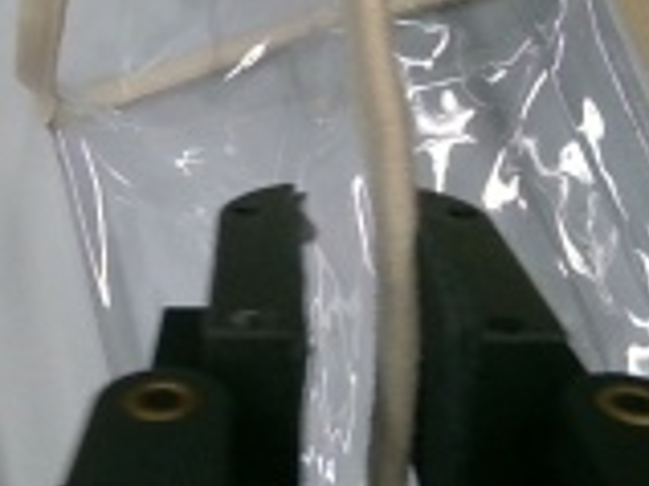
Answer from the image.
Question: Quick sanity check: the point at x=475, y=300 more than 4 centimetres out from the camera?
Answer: yes

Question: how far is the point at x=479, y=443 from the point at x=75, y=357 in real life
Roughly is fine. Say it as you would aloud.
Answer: twenty-two centimetres

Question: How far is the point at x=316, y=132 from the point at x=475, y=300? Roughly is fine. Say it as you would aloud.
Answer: twenty-two centimetres

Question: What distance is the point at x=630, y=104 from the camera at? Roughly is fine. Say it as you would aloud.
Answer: thirty-one centimetres

